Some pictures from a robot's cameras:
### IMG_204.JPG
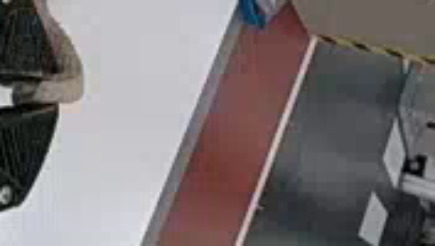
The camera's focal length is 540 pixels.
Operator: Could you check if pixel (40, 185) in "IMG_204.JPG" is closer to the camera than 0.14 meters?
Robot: nope
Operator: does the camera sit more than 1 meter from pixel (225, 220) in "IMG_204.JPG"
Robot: yep
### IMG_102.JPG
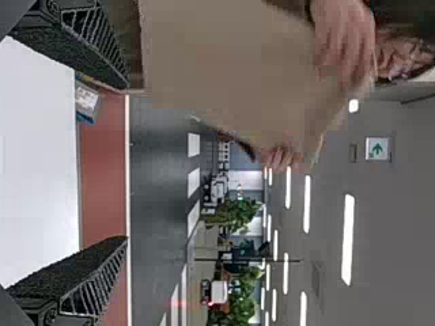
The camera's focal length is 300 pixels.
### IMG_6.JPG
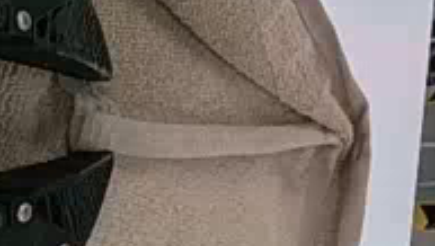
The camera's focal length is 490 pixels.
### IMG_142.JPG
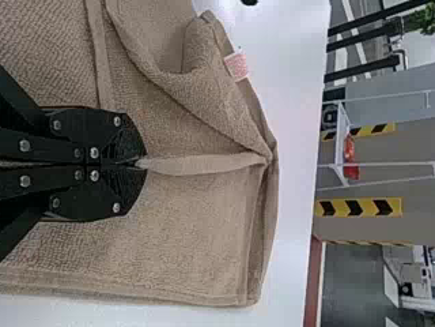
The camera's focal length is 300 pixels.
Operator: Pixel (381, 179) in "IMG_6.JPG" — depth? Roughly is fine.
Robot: 0.4 meters
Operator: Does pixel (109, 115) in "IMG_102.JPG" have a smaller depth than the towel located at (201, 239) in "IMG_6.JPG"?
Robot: nope
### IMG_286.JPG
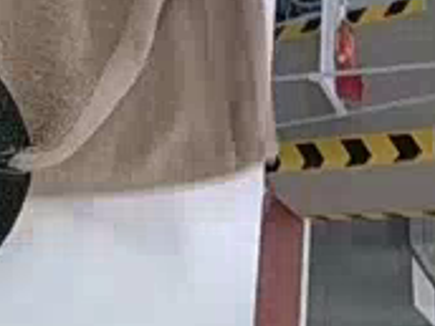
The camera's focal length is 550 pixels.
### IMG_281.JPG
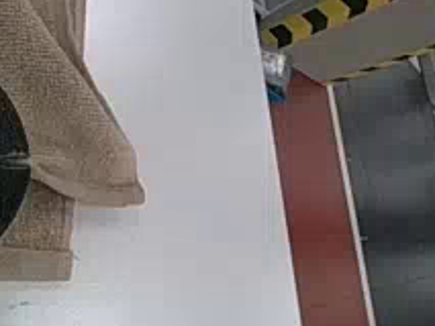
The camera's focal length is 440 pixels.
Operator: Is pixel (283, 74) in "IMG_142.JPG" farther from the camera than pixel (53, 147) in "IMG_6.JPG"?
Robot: yep
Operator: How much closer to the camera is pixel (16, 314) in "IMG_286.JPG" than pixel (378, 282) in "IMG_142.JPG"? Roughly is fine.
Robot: 4.7 meters
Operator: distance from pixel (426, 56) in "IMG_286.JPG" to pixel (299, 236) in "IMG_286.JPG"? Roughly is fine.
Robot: 1.3 meters
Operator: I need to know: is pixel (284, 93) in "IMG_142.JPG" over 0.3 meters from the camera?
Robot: yep
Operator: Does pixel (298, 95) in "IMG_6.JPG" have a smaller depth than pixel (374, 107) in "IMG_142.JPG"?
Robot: yep
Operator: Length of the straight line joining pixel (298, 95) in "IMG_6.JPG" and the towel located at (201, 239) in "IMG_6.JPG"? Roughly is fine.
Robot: 0.1 meters
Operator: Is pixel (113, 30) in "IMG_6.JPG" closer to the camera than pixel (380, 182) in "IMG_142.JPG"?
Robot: yep
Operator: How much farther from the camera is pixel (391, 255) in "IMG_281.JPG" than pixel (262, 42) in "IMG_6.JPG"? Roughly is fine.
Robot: 3.1 meters
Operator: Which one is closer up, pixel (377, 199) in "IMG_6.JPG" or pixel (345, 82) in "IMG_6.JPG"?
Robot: pixel (345, 82) in "IMG_6.JPG"
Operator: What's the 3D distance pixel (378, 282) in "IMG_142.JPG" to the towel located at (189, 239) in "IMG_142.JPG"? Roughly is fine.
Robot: 5.9 meters
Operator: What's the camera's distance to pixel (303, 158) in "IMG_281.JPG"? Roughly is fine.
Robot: 2.5 meters
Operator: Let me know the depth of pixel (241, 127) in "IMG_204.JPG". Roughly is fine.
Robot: 2.6 meters
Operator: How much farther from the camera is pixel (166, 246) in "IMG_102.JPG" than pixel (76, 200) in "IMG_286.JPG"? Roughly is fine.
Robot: 4.5 meters
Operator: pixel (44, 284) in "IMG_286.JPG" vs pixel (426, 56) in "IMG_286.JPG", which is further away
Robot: pixel (426, 56) in "IMG_286.JPG"
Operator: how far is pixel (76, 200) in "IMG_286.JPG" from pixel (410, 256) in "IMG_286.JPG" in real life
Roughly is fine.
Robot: 6.5 meters
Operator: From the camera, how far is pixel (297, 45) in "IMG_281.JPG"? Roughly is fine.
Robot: 2.3 meters
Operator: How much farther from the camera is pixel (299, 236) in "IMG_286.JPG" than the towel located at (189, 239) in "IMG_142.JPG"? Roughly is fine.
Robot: 2.8 meters
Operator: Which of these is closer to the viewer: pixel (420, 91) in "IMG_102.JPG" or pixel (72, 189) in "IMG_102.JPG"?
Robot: pixel (72, 189) in "IMG_102.JPG"
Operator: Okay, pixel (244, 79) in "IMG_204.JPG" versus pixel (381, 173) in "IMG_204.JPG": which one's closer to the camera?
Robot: pixel (244, 79) in "IMG_204.JPG"
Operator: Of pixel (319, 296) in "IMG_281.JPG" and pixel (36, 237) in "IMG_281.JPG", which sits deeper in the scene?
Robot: pixel (319, 296) in "IMG_281.JPG"
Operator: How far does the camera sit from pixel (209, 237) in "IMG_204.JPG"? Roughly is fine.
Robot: 2.6 meters
